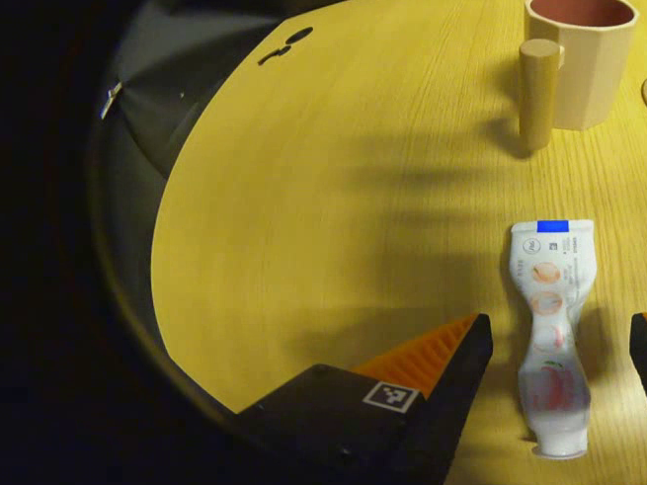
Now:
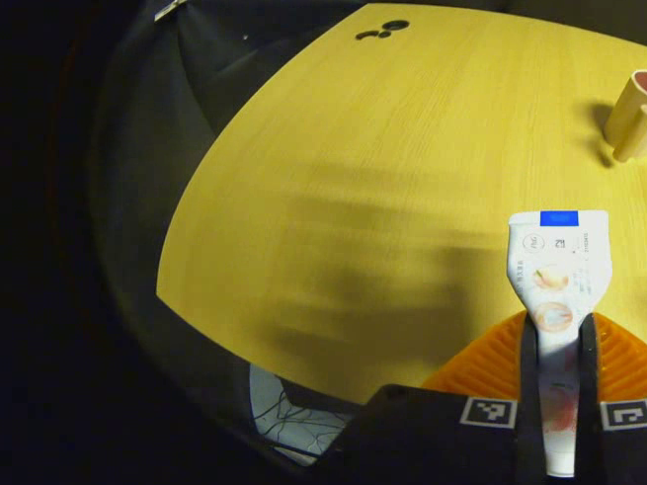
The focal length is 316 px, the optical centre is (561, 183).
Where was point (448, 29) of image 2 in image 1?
[351, 21]
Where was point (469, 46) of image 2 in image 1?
[366, 33]
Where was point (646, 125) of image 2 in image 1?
[551, 73]
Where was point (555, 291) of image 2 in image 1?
moved
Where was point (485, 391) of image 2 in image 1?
on the gripper
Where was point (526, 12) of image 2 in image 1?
out of view
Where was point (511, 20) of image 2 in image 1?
out of view
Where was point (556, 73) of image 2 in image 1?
[467, 33]
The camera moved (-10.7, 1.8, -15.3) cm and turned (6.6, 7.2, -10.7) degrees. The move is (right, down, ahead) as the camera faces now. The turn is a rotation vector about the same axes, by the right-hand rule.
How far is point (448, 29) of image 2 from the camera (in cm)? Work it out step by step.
Match in image 1: (351, 21)
Lens distortion: too large to triangulate
Depth ≈ 49.9 cm
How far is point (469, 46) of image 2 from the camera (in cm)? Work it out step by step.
Match in image 1: (366, 33)
Lens distortion: too large to triangulate
Depth ≈ 47.3 cm
